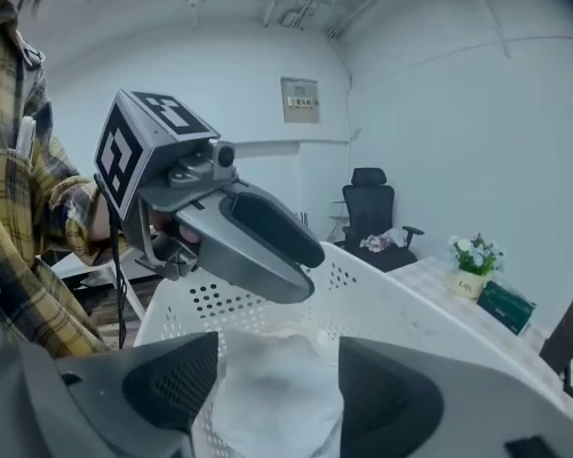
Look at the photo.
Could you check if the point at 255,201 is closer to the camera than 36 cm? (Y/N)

Y.

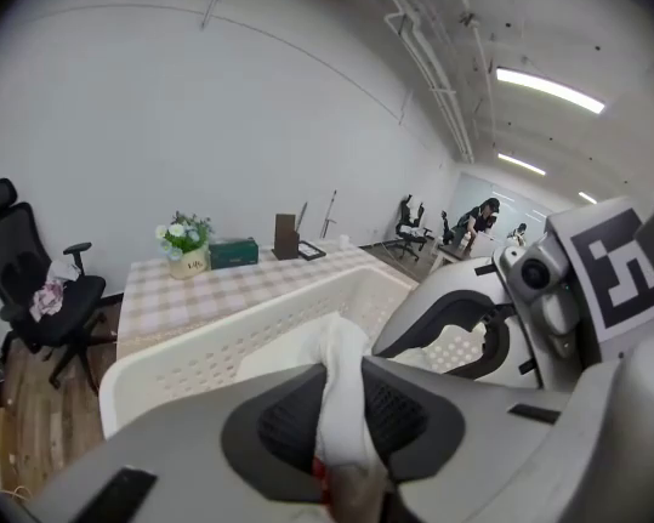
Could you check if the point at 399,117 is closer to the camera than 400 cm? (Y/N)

Y.

